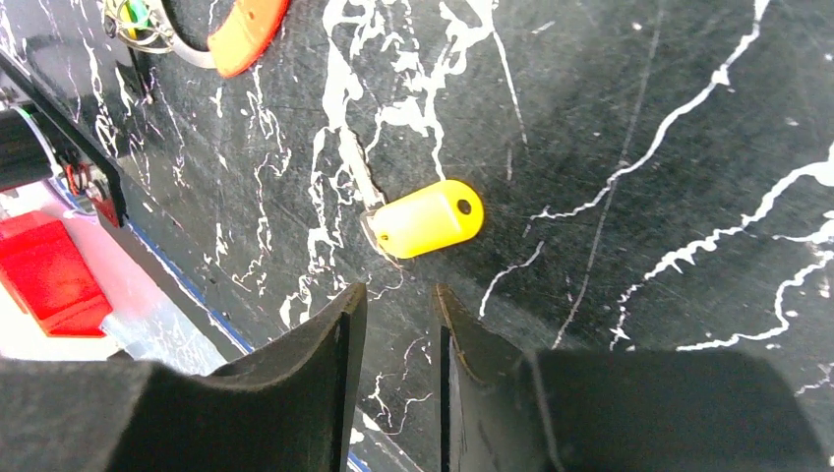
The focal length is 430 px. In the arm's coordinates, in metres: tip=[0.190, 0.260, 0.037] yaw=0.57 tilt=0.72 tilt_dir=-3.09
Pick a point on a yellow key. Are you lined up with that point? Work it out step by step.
Yellow key: at (427, 221)
Spot straight below the gripper: (434, 260)
Error right in the image ~ 0.002 m
Error up in the image ~ 0.022 m
Image right, in the arm's axes = (cos(yaw), sin(yaw)) = (cos(0.57), sin(0.57)) = (0.842, 0.540)
Image up, in the arm's axes = (-sin(yaw), cos(yaw)) = (-0.540, 0.842)
Move = error right * image right + error up * image up = 0.002 * (0.842, 0.540) + 0.022 * (-0.540, 0.842) = (-0.010, 0.020) m
Target = tip + move = (0.190, 0.260) + (-0.010, 0.020) = (0.180, 0.280) m
Distance to move = sqrt((-0.010)**2 + 0.020**2) = 0.022 m
Lined up (within 0.02 m)? 0.022 >= 0.02, so no
